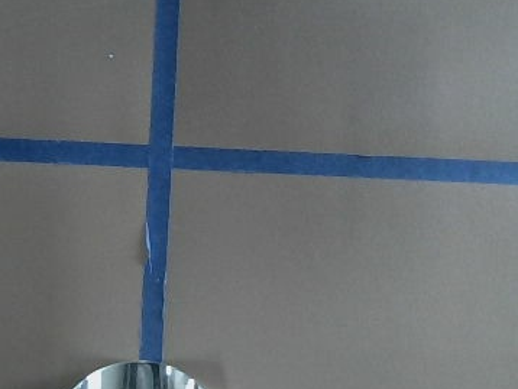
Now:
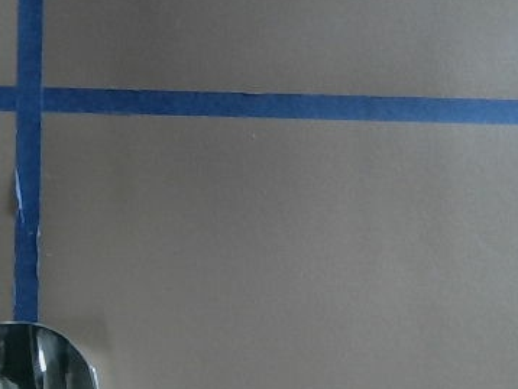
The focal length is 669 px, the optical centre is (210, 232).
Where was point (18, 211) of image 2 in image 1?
[146, 260]
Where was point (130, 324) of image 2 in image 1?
[246, 364]
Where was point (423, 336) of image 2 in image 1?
[511, 380]
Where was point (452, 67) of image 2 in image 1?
out of view
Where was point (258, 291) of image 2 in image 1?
[363, 337]
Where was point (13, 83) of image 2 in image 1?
[146, 141]
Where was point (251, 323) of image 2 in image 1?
[355, 365]
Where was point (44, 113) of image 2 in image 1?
[173, 170]
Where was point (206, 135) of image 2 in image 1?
[321, 193]
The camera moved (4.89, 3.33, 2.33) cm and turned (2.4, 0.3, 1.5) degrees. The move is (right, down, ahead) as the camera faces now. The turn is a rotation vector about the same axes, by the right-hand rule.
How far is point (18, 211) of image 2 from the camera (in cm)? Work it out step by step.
Same point in image 1: (146, 260)
Lens distortion: small
Without the rotation = (146, 260) rotated by (-2.4, -0.3, -1.5) degrees = (143, 290)
Parallax in x = 143 - 18 = 125 px
Pixels from centre = 143 - 210 = -67 px
Depth = (focal length * move right - pixels from centre * move ahead) / parallax = (669 * 4.89 - (-67) * 2.33) / 125 = (3271.41 - (-156.11)) / 125 = 3427.52 / 125 = 27.4 cm
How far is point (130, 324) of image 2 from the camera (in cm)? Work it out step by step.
Same point in image 1: (246, 364)
Lens distortion: small
Without the rotation = (246, 364) rotated by (-2.4, -0.3, -1.5) degrees = (247, 392)
Parallax in x = 247 - 130 = 117 px
Pixels from centre = 247 - 210 = 37 px
Depth = (focal length * move right - pixels from centre * move ahead) / parallax = (669 * 4.89 - 37 * 2.33) / 117 = (3271.41 - 86.21) / 117 = 3185.2 / 117 = 27.2 cm
